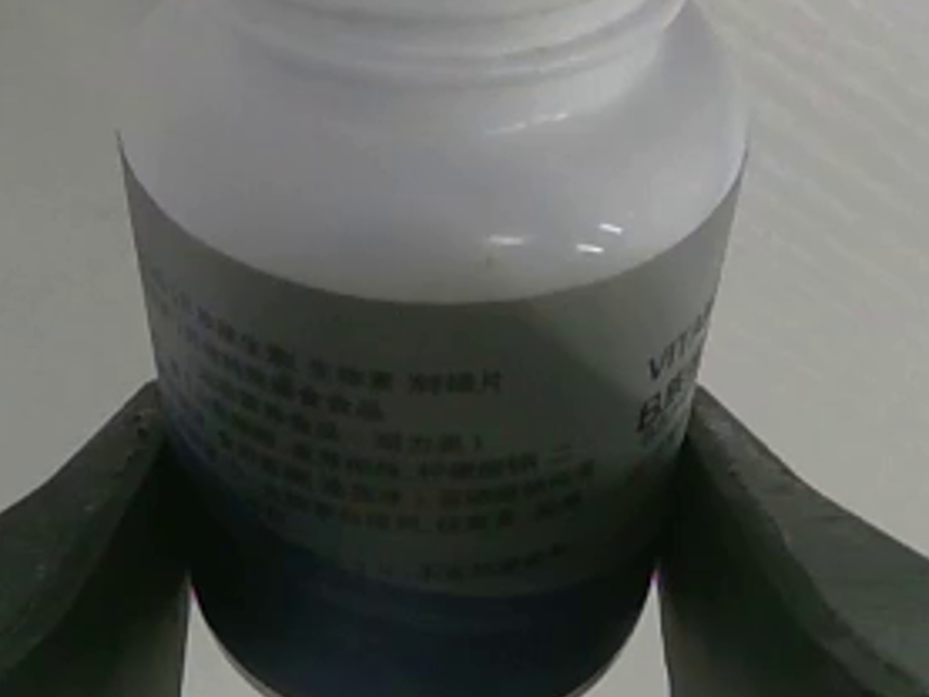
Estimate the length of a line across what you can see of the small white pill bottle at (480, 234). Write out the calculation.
True size ≈ 4.7 cm
Opposite edges: (125, 157), (715, 285)
Size in pixels = √((715 − 125)² + (285 − 157)²) = 604 px
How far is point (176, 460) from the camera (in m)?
0.125
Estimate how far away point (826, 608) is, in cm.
8.6
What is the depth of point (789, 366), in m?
0.234
